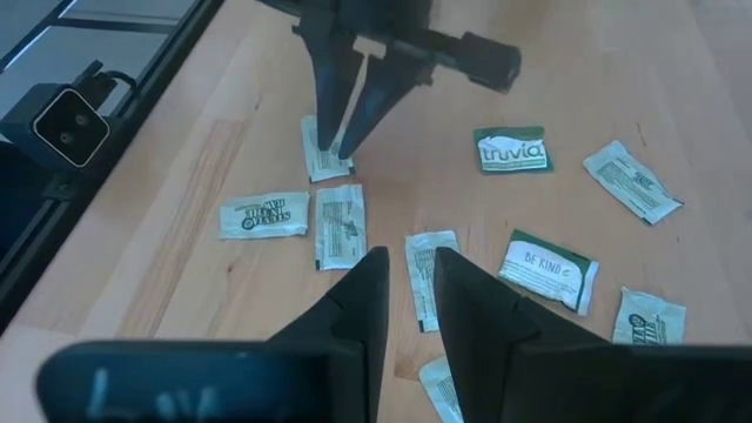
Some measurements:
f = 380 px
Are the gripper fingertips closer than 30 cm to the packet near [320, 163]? Yes.
